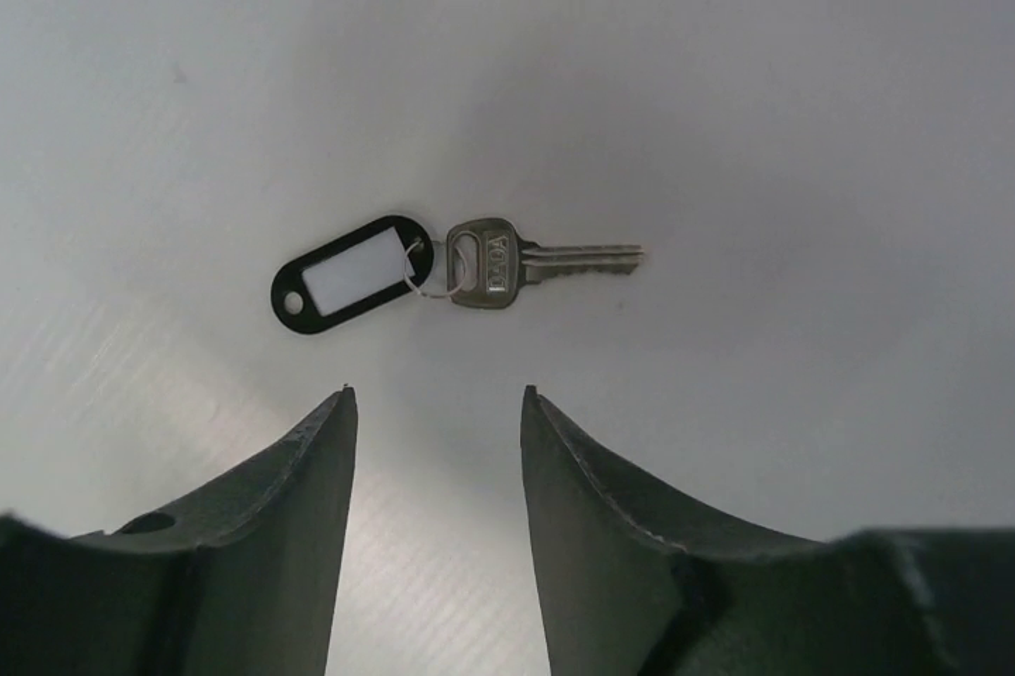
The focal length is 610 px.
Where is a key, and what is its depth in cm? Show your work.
Pixel: (515, 264)
Edge pixels: (447, 264), (639, 264)
Size in the image = 639 − 447 = 192 px
Actual size ≈ 5.2 cm
Distance from the camera = focal length × actual size ÷ size in the image = 610 × 5.2 ÷ 192 = 16.5 cm
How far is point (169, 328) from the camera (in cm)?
17.9
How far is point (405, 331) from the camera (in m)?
0.173
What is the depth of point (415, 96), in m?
0.168
